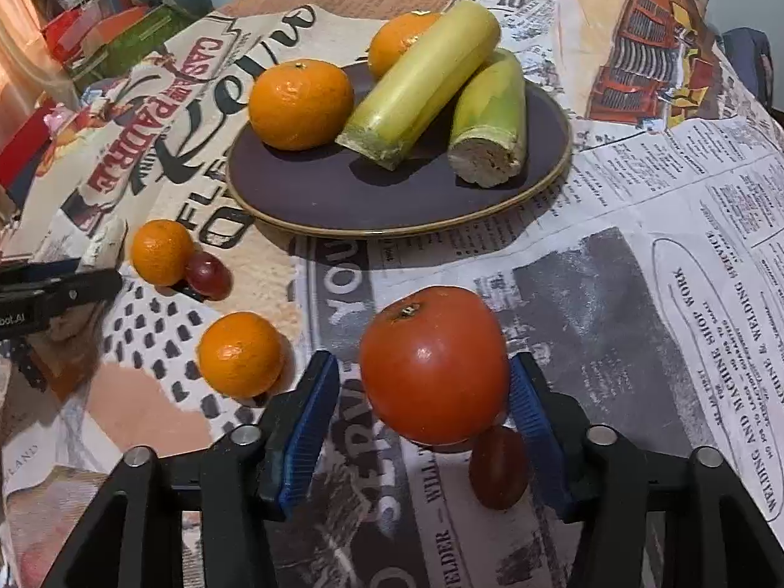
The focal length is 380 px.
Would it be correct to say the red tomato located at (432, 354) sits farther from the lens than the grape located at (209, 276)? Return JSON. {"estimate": "no"}
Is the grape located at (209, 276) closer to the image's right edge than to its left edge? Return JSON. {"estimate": "no"}
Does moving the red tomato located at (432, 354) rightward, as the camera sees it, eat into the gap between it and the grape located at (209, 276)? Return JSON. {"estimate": "no"}
